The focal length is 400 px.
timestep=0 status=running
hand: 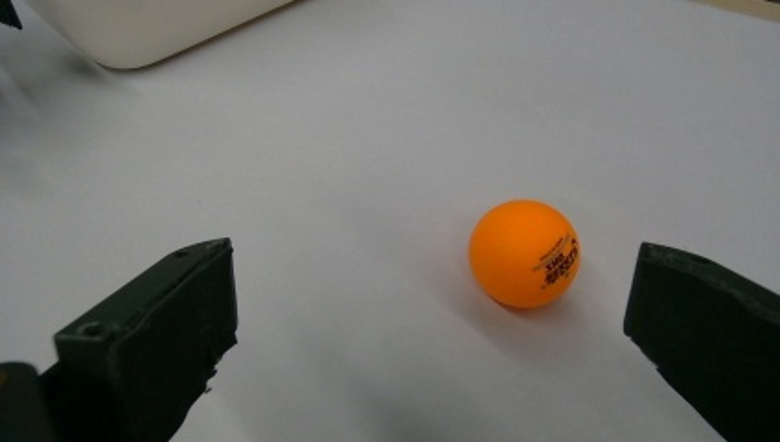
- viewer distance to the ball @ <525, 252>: 133 mm
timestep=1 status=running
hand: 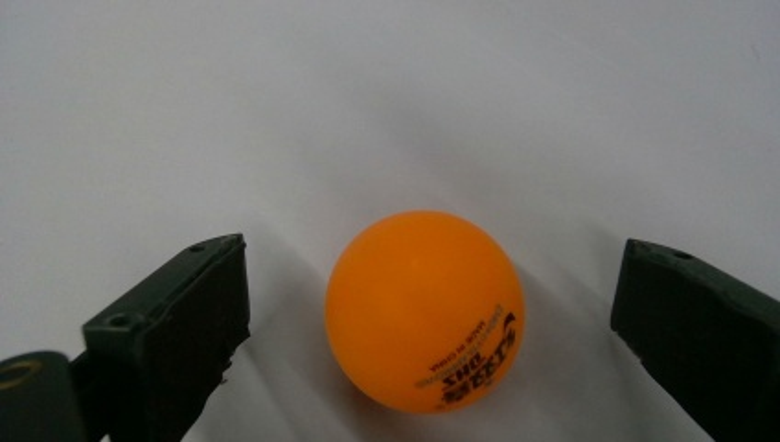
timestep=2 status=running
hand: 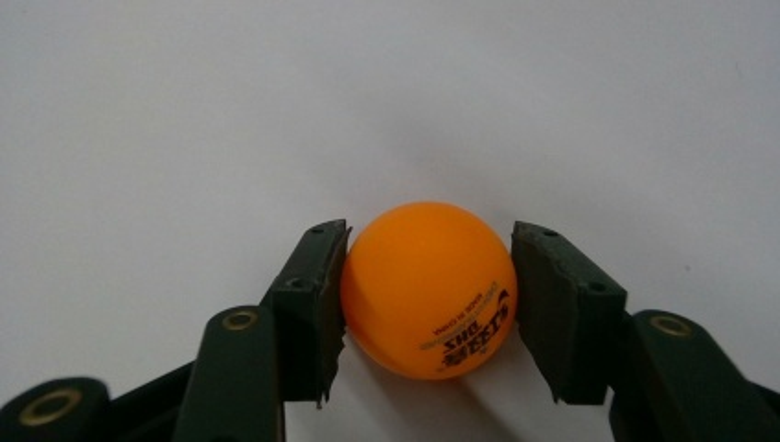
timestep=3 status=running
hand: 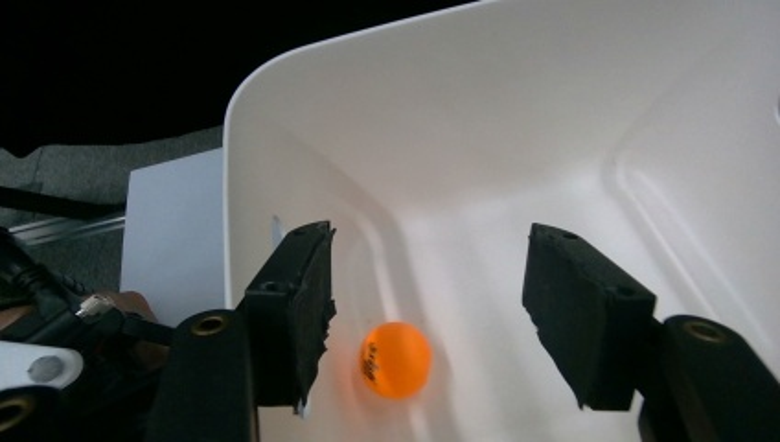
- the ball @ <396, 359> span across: 41 mm
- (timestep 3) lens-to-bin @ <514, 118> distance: 235 mm
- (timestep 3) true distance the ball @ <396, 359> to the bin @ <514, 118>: 155 mm
